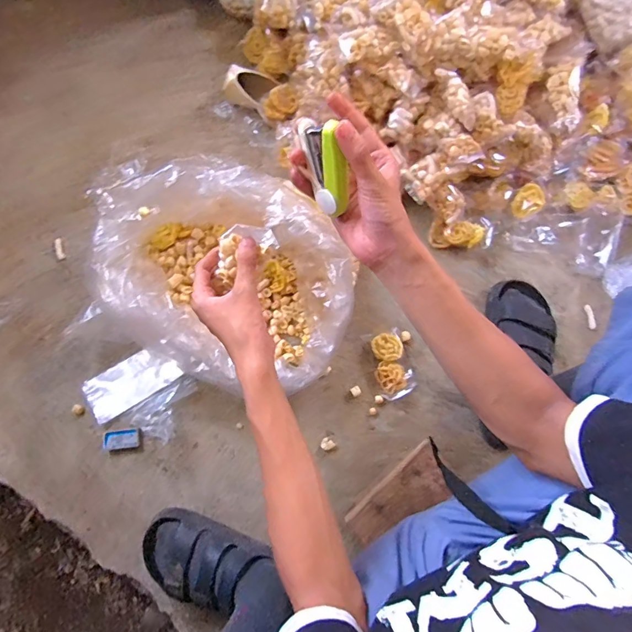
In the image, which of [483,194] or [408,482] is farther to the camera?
[483,194]

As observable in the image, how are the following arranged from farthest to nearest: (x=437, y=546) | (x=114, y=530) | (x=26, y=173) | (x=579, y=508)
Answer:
1. (x=26, y=173)
2. (x=114, y=530)
3. (x=437, y=546)
4. (x=579, y=508)

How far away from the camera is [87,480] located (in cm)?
65.4

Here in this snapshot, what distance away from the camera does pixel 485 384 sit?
1.356 ft

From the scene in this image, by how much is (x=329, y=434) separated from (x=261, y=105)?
57.1 centimetres

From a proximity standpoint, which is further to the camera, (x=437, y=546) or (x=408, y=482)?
(x=408, y=482)

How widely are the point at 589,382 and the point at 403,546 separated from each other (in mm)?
283

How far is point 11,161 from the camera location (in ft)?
2.363

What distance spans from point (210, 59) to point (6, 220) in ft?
1.549

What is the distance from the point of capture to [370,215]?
38.2 centimetres

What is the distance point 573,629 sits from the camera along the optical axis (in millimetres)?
239

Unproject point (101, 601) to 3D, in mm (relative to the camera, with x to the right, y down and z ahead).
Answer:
(-353, 471, 686)

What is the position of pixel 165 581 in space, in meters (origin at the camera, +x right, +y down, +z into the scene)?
(-0.214, 0.378, 0.593)

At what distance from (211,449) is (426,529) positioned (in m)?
0.355

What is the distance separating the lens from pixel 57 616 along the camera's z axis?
0.681 metres

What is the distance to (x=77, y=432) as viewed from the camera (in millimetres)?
662

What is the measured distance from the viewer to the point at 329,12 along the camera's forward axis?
2.210 feet

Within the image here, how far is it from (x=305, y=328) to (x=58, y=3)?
0.861 metres

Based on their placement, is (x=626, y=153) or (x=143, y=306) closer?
(x=143, y=306)

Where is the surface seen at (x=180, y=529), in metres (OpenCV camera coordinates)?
(-0.196, 0.308, 0.601)

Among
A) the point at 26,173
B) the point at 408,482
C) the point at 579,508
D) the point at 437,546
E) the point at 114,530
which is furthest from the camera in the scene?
the point at 26,173

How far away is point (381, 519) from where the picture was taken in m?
0.562

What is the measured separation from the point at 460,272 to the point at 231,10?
64.3cm
